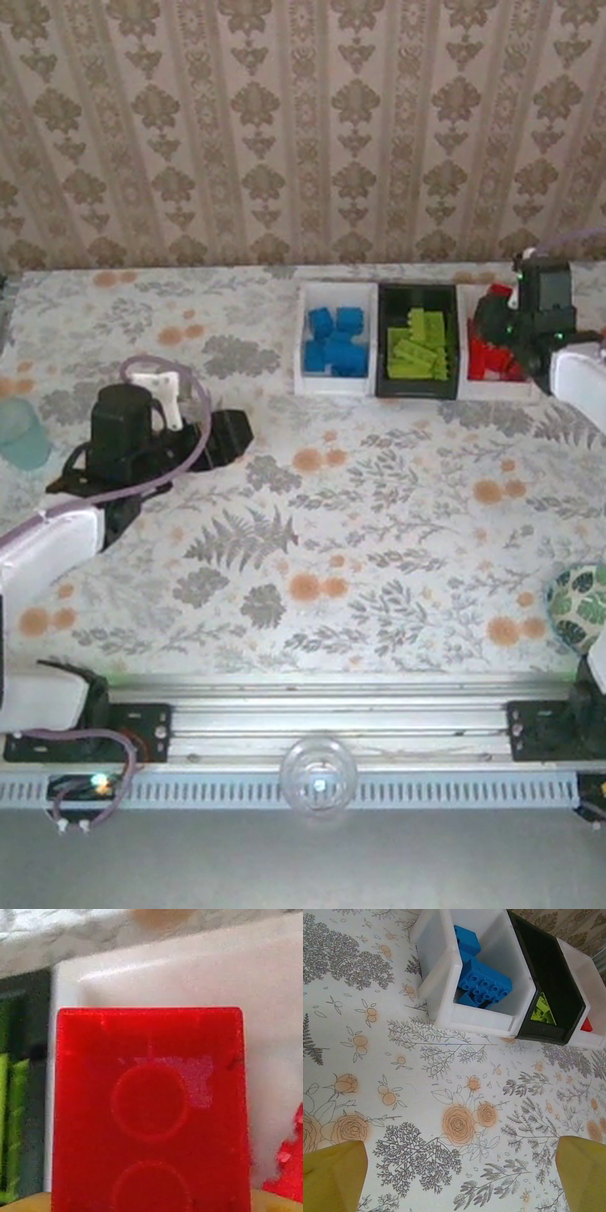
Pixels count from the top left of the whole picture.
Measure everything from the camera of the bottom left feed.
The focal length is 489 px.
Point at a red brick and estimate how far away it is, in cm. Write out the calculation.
Location: (150, 1157)
Edges: (53, 1169), (248, 1169)
Size in pixels = 248 - 53 = 195 px
True size ≈ 3.0 cm
Distance = focal length * true size / size in pixels = 489 * 3.0 / 195 = 7.5 cm
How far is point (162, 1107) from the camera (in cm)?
7.8
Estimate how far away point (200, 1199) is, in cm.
7.5
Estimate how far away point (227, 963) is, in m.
0.167
